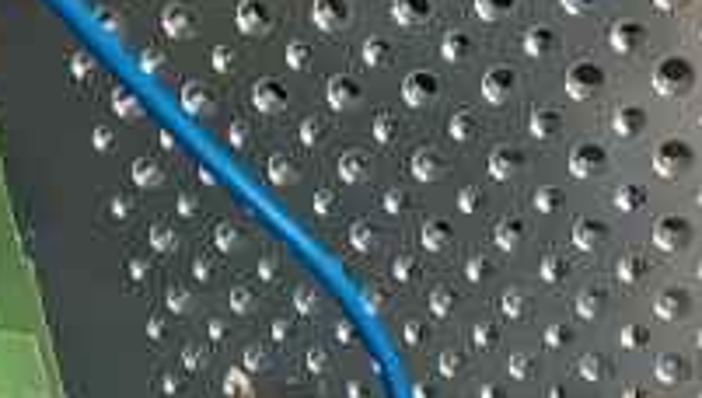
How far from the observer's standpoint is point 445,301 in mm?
289

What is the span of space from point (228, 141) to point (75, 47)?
0.151 ft

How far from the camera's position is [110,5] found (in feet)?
0.909

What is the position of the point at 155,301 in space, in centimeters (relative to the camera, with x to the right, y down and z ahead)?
(-5.8, 3.1, 31.4)

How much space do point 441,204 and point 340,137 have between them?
0.031m

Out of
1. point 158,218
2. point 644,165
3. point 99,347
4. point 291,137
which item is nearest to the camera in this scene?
point 644,165

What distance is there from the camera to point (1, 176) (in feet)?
1.016

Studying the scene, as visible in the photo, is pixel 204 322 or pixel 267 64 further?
pixel 204 322

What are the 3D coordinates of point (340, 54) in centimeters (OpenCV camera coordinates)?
(-0.2, -3.6, 26.5)

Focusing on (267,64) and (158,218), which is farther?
(158,218)

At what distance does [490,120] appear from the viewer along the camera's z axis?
261 mm

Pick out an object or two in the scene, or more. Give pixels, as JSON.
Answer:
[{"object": "blue cable", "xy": [197, 148]}]

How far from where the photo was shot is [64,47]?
286 mm

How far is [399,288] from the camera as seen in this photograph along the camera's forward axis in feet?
0.945

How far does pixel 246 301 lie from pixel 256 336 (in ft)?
0.036

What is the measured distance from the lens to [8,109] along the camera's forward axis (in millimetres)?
299

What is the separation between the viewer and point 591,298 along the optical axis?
10.88 inches
